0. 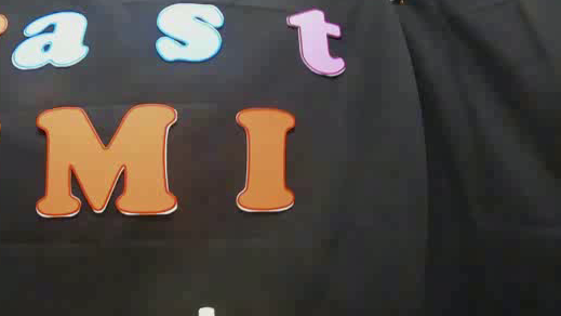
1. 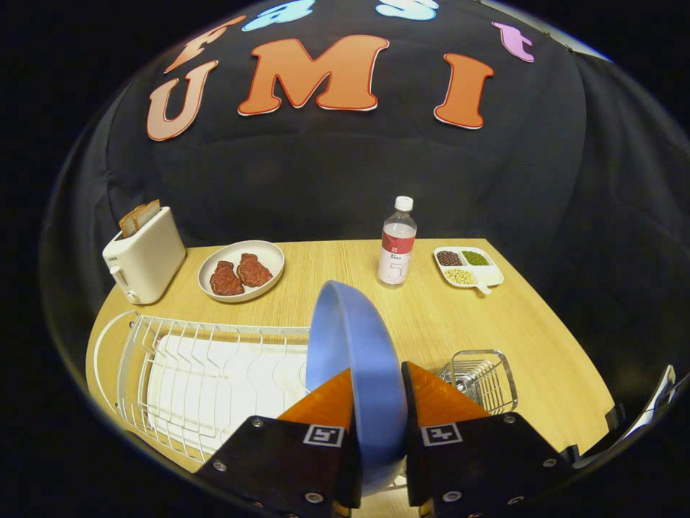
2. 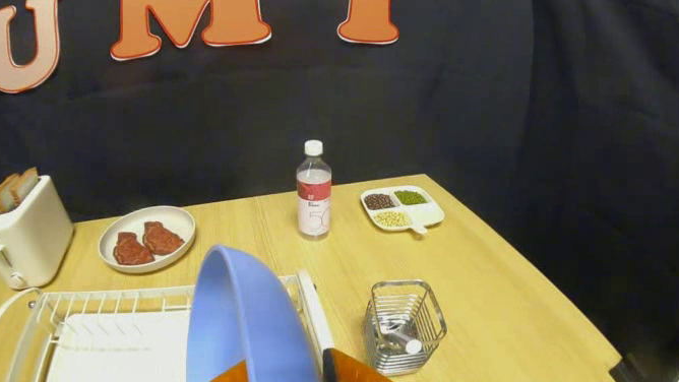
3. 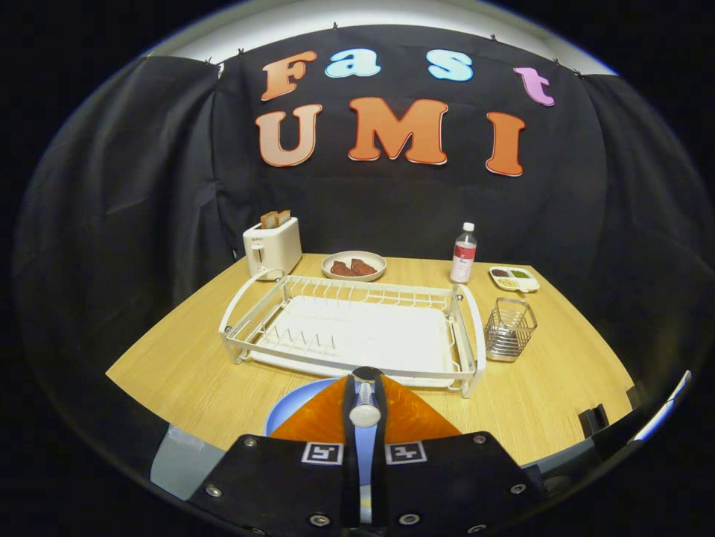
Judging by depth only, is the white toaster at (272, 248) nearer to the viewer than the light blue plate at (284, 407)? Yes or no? no
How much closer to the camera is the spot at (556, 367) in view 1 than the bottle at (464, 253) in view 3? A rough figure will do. 14 inches
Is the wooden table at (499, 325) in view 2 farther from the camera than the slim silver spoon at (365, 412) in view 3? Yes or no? yes
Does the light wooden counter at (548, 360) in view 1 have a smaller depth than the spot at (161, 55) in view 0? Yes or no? yes
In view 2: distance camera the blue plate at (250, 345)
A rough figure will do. 4 inches
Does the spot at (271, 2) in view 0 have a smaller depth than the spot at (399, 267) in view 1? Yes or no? no
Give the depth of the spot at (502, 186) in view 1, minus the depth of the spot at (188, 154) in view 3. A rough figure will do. -4 inches
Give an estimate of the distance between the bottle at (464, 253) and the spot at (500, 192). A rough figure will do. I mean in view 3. 16 inches
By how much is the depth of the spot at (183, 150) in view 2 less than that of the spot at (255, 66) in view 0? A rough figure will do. 9 inches
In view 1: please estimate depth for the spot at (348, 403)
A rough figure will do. 3 inches
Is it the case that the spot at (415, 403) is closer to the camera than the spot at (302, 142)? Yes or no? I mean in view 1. yes
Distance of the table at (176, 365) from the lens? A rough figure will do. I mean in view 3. 12 inches
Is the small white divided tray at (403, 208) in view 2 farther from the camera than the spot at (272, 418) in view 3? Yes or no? yes
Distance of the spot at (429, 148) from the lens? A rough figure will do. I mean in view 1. 21 inches
